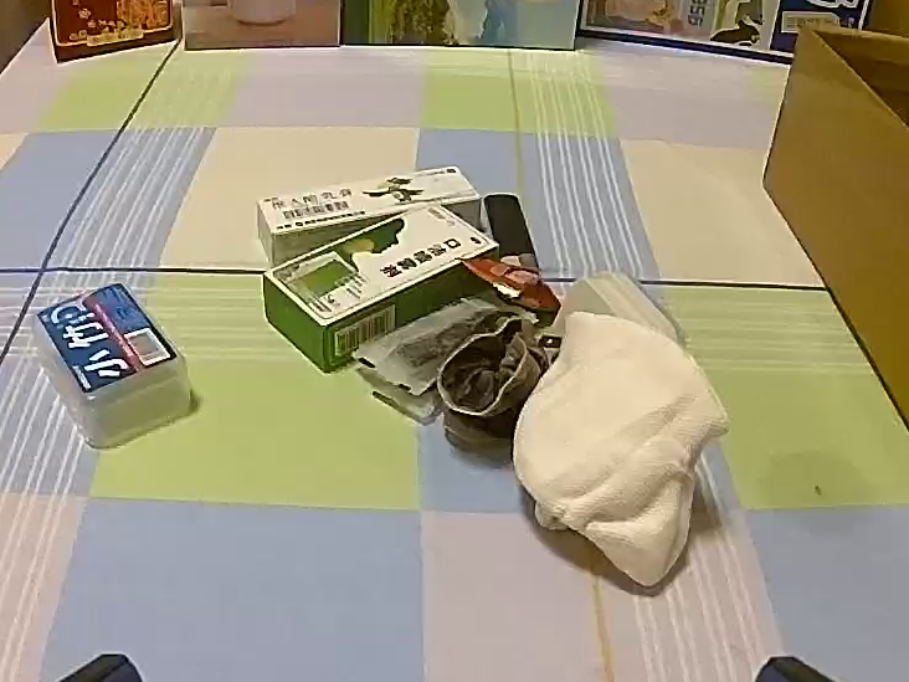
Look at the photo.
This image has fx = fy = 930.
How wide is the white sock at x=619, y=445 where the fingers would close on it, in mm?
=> 76 mm
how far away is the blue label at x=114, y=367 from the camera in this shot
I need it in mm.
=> 407 mm
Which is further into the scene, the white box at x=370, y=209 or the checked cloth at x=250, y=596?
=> the white box
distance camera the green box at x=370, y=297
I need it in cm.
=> 45.6 cm
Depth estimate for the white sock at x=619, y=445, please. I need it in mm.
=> 360 mm
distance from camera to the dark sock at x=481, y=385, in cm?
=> 41.3 cm
